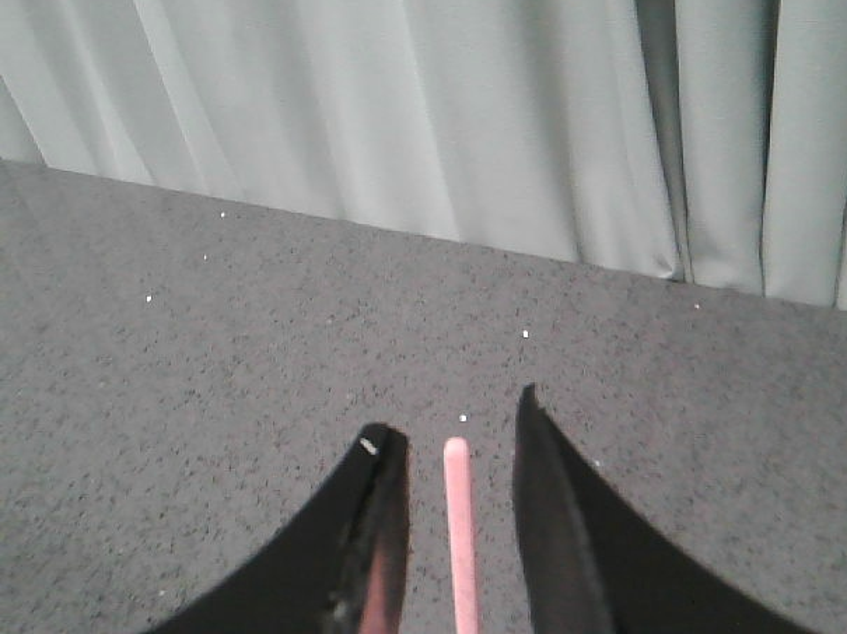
How far ahead, along the approach direction, is the pale pink chopstick from the gripper fingers?

70 mm

Give the vertical distance between the gripper's pointing direction and the pale pink chopstick in the hand-mounted camera view.

down: 52 mm

